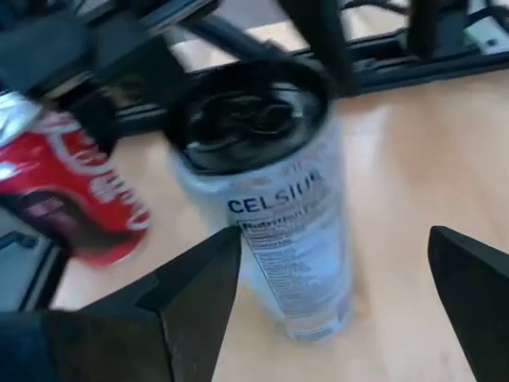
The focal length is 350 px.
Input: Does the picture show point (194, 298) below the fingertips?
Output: yes
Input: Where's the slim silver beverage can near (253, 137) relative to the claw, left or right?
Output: left
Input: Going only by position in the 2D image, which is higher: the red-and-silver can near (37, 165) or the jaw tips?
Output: the red-and-silver can near (37, 165)
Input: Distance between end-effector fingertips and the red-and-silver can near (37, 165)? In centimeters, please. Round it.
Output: around 18 centimeters
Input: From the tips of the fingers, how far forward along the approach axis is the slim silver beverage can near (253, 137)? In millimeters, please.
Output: around 12 millimeters
